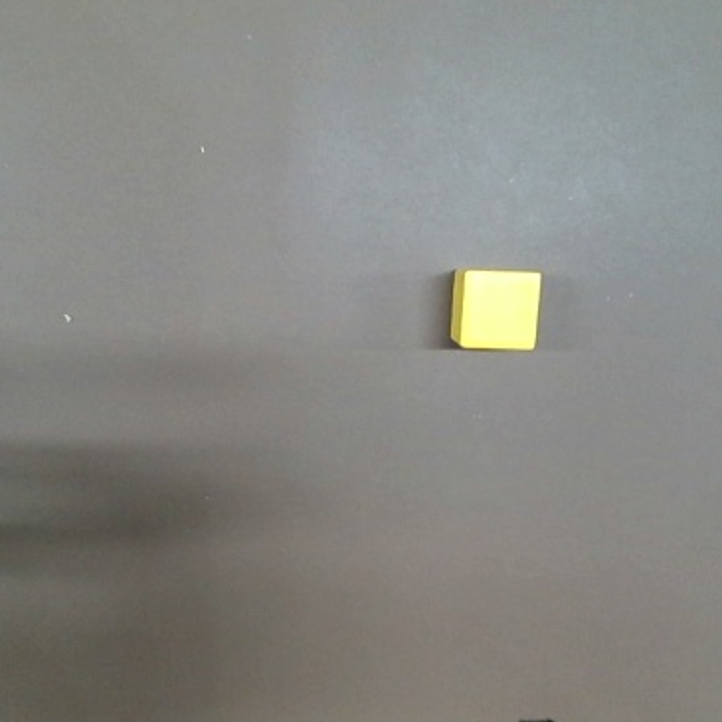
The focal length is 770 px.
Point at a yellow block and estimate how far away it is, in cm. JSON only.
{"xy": [497, 309], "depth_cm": 50.0}
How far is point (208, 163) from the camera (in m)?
0.521
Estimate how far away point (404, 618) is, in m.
0.605
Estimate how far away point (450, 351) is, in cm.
55.2
